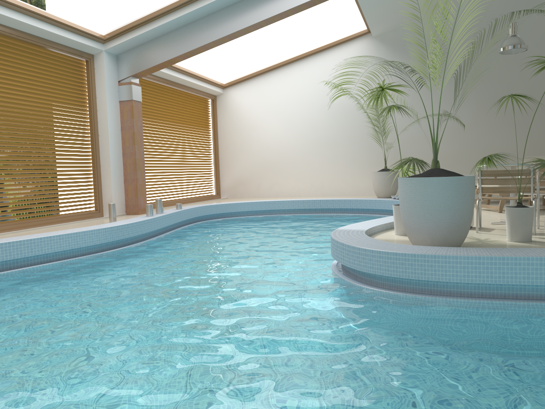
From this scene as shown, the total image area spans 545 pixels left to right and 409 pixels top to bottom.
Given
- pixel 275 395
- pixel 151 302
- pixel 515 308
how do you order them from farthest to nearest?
pixel 151 302 → pixel 515 308 → pixel 275 395

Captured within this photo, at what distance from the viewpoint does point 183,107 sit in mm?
12428

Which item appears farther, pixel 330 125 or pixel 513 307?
pixel 330 125

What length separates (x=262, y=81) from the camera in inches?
524

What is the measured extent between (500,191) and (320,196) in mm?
8059

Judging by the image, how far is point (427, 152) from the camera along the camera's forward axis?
476 inches

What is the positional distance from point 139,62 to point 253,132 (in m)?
5.09

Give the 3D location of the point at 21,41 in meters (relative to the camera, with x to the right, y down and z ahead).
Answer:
(-3.96, -2.56, 7.44)

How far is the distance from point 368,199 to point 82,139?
5817 mm

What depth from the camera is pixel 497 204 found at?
27.9ft

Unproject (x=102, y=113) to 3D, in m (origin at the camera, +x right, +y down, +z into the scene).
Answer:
(-3.15, -1.68, 8.75)

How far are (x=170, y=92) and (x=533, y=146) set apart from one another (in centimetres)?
893

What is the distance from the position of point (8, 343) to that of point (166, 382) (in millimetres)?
1285

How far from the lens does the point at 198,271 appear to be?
488 cm

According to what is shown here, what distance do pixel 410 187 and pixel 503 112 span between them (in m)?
8.86

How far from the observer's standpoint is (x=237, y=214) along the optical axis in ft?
35.0

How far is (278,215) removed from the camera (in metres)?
10.6

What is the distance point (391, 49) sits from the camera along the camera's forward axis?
479 inches

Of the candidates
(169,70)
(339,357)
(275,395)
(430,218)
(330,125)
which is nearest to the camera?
(275,395)

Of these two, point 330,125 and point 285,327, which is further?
point 330,125

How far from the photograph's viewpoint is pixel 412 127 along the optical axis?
12155 millimetres

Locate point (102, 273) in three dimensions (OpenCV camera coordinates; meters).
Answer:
(-1.78, 0.72, 4.94)

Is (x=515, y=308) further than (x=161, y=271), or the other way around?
(x=161, y=271)
